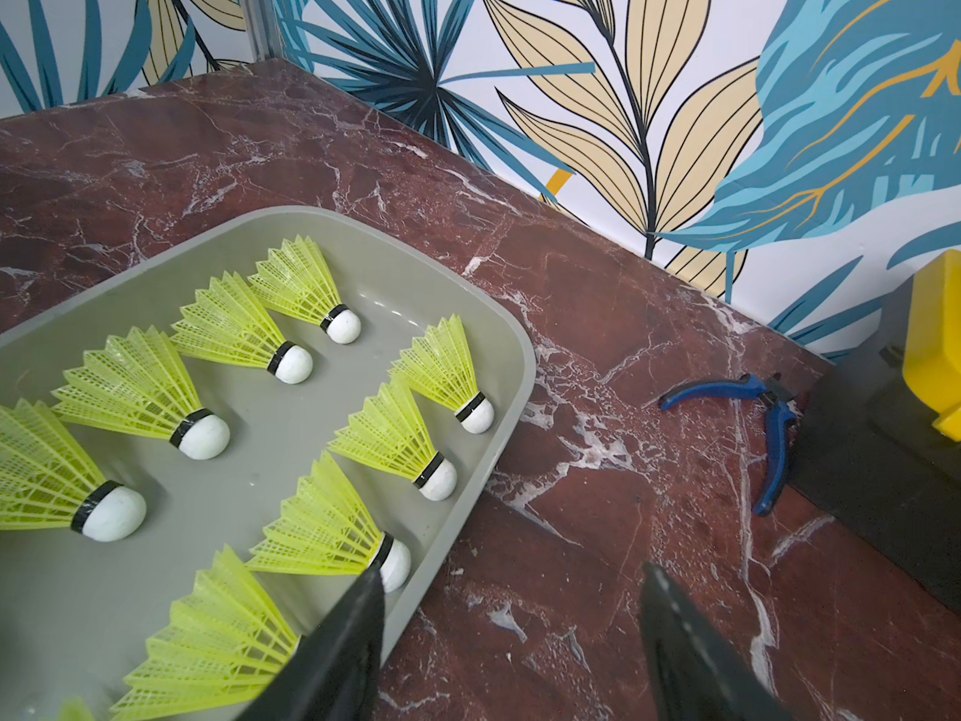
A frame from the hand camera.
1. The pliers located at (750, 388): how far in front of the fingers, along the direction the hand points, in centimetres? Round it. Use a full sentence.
The fingertips would draw level with the pliers located at (750, 388) after a forward move of 26 cm.
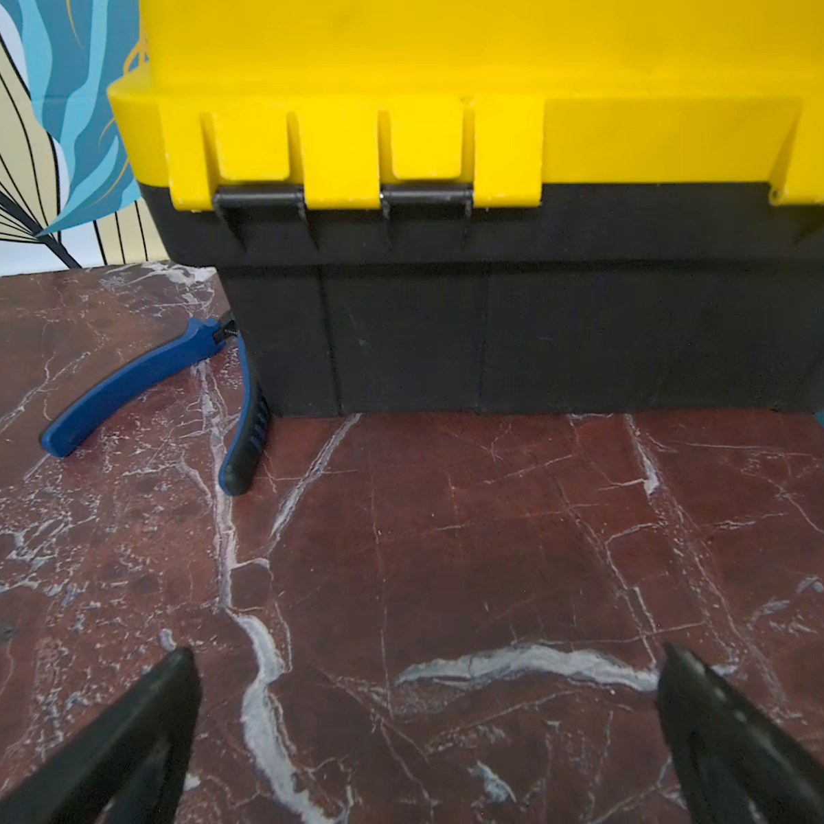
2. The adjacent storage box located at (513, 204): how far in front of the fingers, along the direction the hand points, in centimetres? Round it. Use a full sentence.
The fingertips would draw level with the adjacent storage box located at (513, 204) after a forward move of 10 cm.
